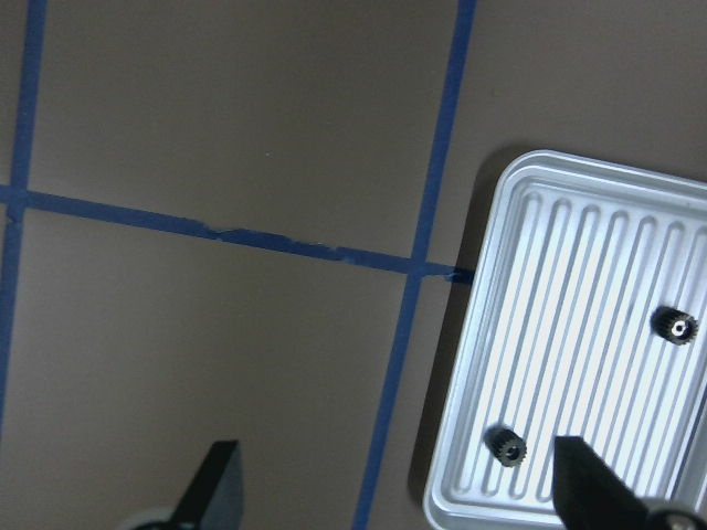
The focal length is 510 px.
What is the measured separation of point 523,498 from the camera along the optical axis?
35.8cm

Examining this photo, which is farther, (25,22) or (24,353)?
(24,353)

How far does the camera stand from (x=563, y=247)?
0.331m

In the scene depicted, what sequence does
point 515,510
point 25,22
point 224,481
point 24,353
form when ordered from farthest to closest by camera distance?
1. point 515,510
2. point 24,353
3. point 25,22
4. point 224,481

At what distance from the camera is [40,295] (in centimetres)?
30.8

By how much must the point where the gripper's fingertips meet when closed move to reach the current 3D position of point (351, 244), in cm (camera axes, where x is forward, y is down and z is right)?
(15.9, -7.0, -1.4)

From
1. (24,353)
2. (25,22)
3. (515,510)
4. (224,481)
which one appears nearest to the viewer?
(224,481)

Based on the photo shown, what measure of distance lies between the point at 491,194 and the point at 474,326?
0.279ft

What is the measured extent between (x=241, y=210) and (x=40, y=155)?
0.118m

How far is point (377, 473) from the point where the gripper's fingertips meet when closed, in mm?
204

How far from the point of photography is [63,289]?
30.9 centimetres

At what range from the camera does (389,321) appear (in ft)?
1.082

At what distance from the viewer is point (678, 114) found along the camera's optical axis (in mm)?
324

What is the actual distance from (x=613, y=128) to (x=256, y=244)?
0.234 meters

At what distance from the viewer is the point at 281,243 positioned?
0.315 meters

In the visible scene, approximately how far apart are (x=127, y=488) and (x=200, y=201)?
0.636 feet

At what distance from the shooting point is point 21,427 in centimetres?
32.1

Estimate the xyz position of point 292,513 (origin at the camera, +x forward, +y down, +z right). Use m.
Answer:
(0.346, 0.168, -0.043)

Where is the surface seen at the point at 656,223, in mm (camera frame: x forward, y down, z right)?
(333, -27, 196)

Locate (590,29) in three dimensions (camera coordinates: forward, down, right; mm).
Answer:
(310, -143, 142)

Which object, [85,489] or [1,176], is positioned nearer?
[1,176]

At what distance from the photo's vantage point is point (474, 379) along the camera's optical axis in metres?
0.340

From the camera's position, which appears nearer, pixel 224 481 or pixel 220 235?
pixel 224 481

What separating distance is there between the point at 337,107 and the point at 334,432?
20.7cm

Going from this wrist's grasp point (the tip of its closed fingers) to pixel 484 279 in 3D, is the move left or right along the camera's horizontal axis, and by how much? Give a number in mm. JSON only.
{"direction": "right", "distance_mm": 71}

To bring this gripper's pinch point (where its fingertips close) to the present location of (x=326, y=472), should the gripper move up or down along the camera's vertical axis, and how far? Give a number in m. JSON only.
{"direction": "down", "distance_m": 0.081}

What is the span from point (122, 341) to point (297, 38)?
0.211 metres
